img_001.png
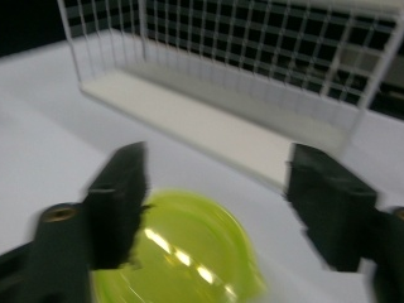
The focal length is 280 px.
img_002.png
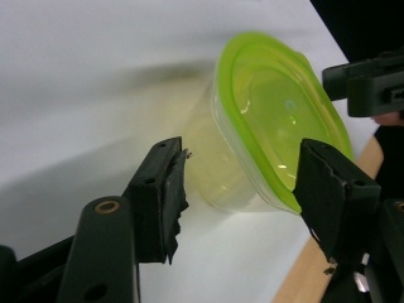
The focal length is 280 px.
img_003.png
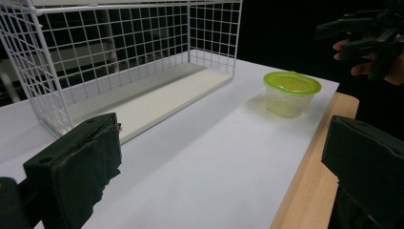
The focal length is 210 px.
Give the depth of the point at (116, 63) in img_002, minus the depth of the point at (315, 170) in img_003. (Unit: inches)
-5.8 inches

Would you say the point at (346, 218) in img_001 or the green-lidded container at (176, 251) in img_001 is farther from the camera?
the green-lidded container at (176, 251) in img_001

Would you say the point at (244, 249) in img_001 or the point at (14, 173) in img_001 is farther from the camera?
the point at (14, 173) in img_001

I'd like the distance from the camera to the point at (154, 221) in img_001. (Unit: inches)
about 7.8 inches

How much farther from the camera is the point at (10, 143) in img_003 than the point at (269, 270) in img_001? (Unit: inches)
2.8 inches

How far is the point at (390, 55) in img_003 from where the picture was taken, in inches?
about 12.8 inches

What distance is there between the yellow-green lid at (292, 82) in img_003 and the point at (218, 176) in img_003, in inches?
about 9.7 inches

